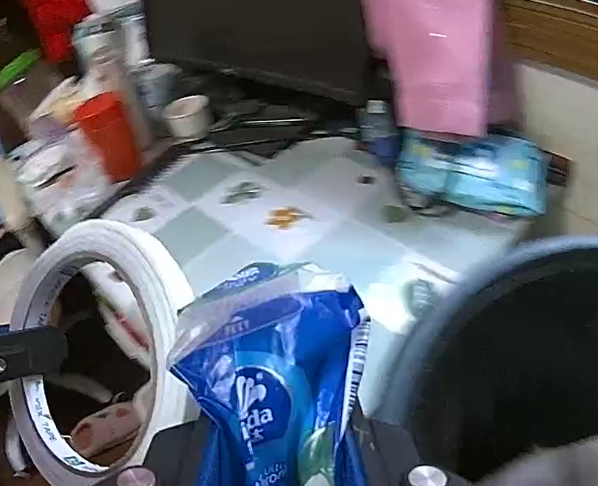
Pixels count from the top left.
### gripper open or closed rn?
partly open, around a blue packet

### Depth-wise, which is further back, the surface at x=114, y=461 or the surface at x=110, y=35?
the surface at x=114, y=461

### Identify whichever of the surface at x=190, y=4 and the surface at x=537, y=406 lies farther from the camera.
the surface at x=190, y=4

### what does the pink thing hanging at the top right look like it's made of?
It looks like soft cloth, maybe a towel.

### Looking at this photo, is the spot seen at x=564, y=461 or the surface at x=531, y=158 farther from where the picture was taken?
the surface at x=531, y=158

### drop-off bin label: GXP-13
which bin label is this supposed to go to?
GXP-13

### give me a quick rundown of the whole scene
A cluttered table with a checked, flower-patterned cover has a dark screen at the back, a red cup and other containers on the left, and a light blue package on the right. Up close there's a blue plastic packet at the gripper, a roll of white tape on the left and a dark round opening with a grey-blue rim on the right. The background is a bit blurry.

